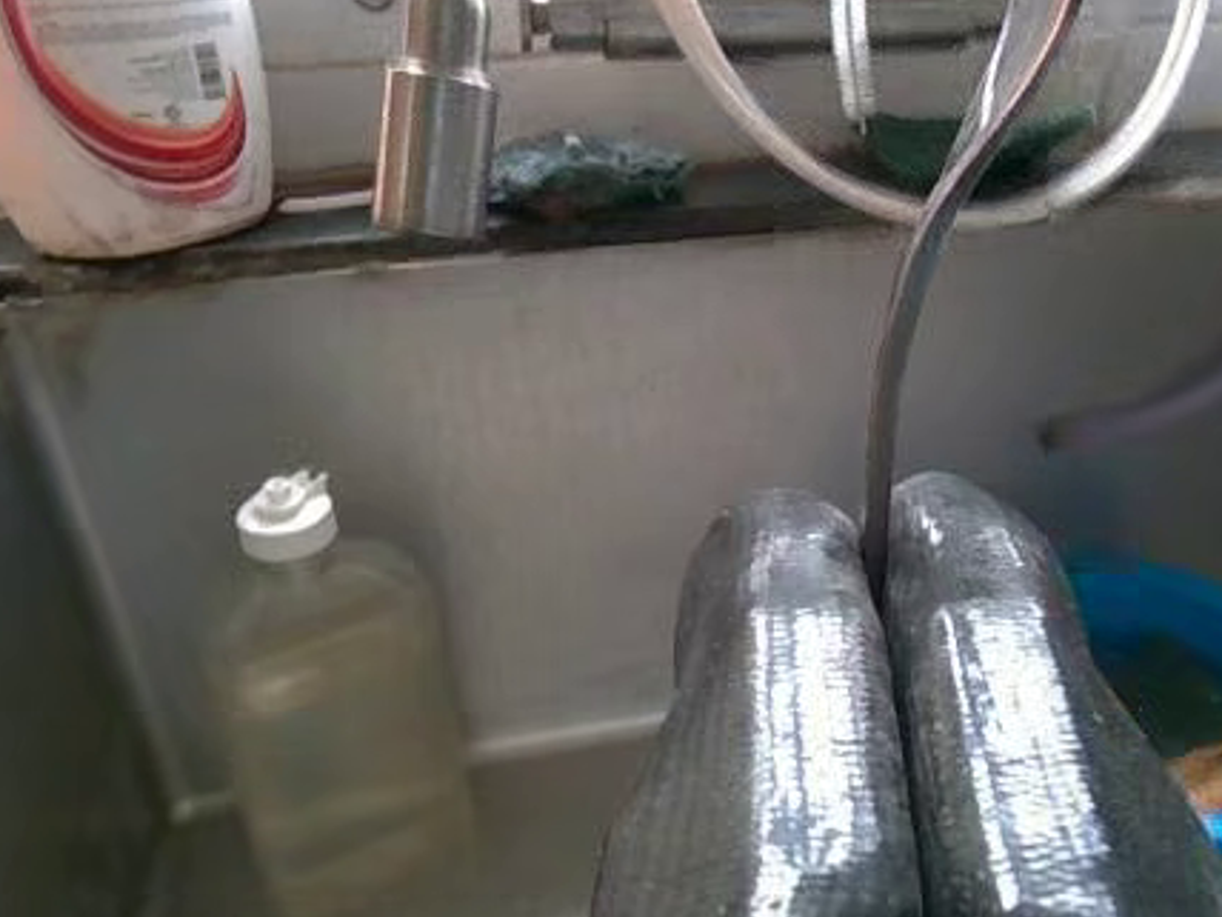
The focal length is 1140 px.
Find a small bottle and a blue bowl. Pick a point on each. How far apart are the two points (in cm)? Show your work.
Small bottle: pixel (332, 675), depth ~ 37.0 cm
Blue bowl: pixel (1132, 604), depth ~ 49.4 cm
Difference in the image plane ~ 30.0 cm
Depth difference = 49.4 - 37.0 = 12.4 cm
Distance = sqrt(difference in the image plane**2 + depth difference**2) = sqrt(30.0**2 + 12.4**2) = 32.5 cm
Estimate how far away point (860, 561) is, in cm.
8.7
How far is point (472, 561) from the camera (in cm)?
43.4
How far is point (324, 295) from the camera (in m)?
0.378
